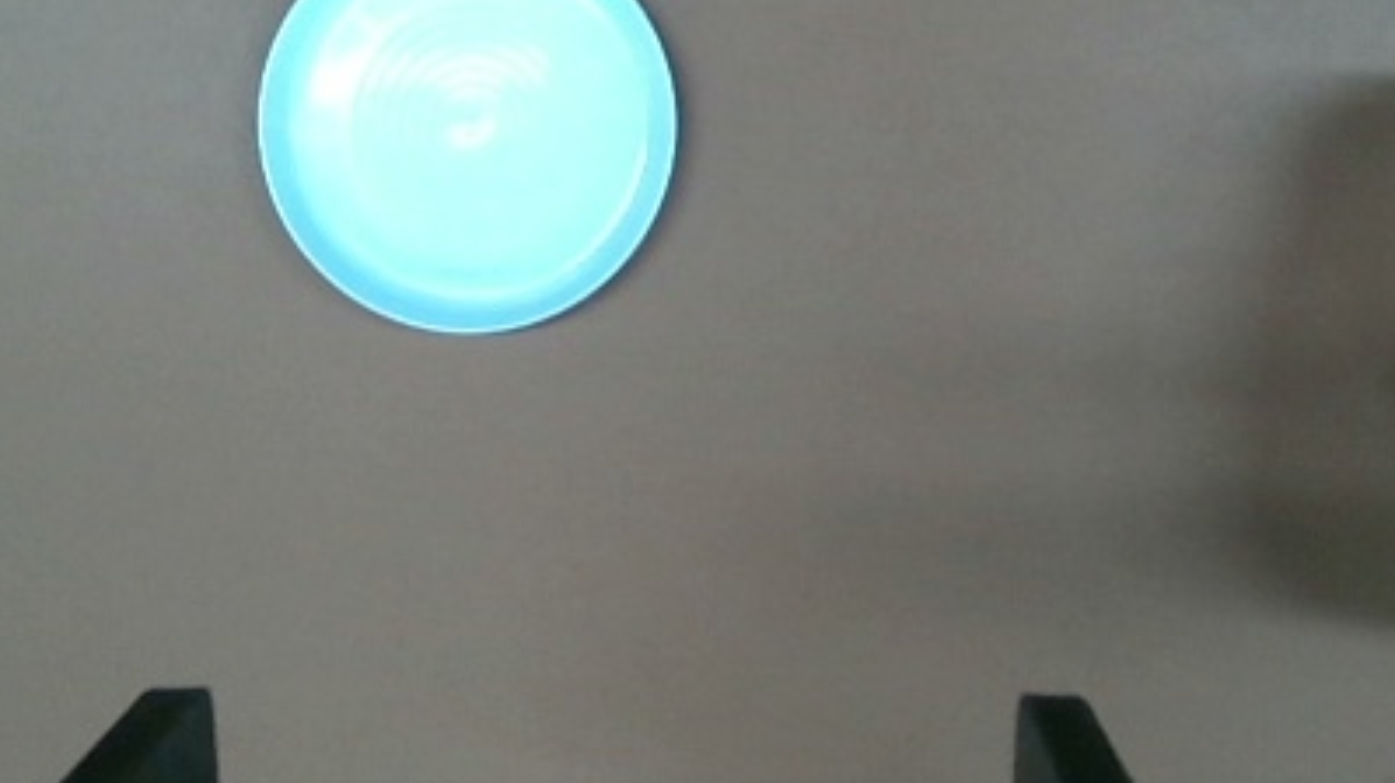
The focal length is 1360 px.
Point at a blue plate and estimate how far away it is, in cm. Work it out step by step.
Location: (466, 85)
Endpoints: (260, 122), (676, 122)
Size in the image = 676 - 260 = 416 px
Real size ~ 18.5 cm
Depth = focal length * real size / size in the image = 1360 * 18.5 / 416 = 60.5 cm
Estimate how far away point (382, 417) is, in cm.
62.5
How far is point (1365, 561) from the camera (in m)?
0.633
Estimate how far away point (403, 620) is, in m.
0.631
